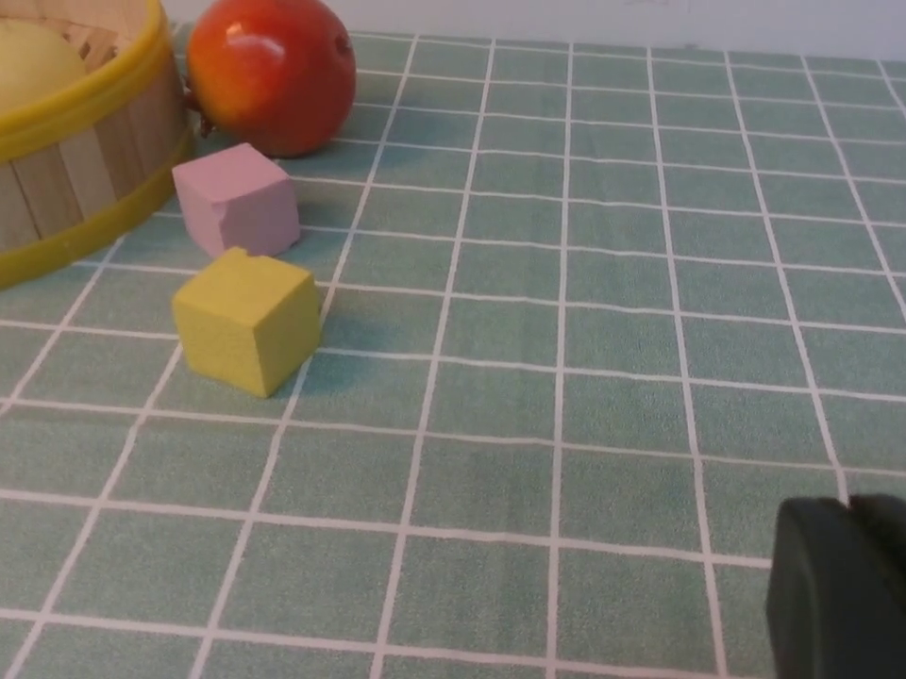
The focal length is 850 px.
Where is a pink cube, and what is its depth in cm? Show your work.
Location: (238, 199)
Edges: (185, 222), (294, 188)
Apparent span = sqrt((294 - 185)^2 + (222 - 188)^2) = 114 px
True span ≈ 5.0 cm
Depth = focal length * true span / apparent span = 850 * 5.0 / 114 = 37.3 cm
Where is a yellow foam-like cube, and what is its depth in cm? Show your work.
Location: (245, 305)
Edges: (177, 293), (317, 346)
Apparent span = sqrt((317 - 177)^2 + (346 - 293)^2) = 150 px
True span ≈ 5.4 cm
Depth = focal length * true span / apparent span = 850 * 5.4 / 150 = 30.6 cm
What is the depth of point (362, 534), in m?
0.27
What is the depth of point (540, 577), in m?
0.26
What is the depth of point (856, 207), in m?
0.42
